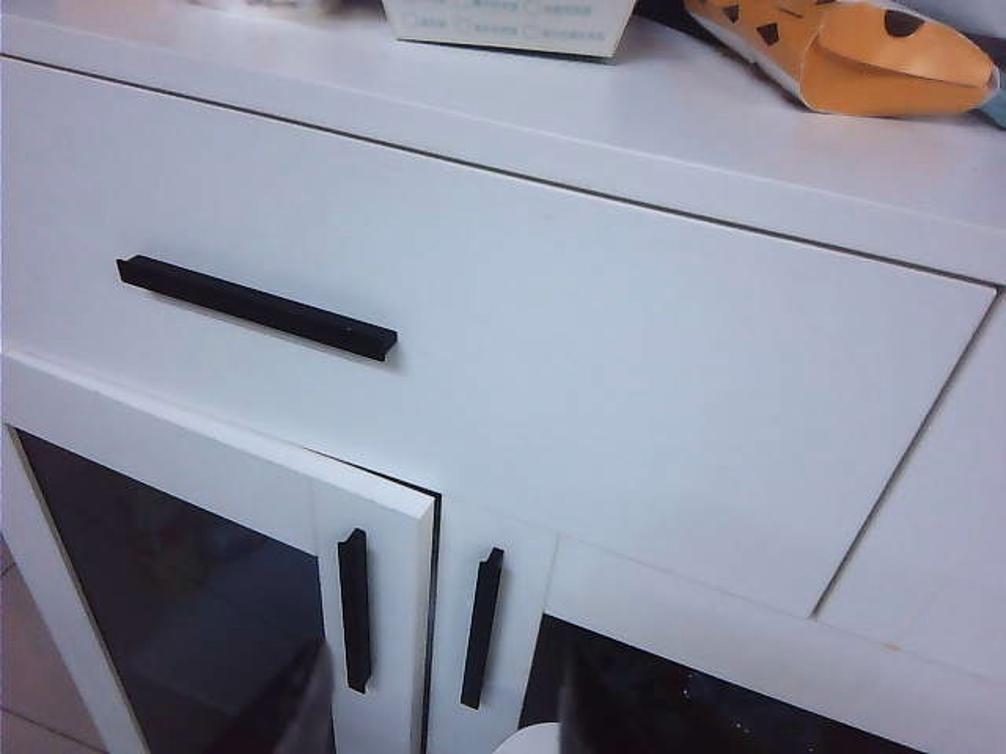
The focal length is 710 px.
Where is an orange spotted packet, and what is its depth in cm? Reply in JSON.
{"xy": [849, 57], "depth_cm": 30.0}
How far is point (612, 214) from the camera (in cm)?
27.4
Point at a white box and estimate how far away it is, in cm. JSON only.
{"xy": [503, 24], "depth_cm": 33.6}
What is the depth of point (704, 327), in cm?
28.7
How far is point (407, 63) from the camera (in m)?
0.320
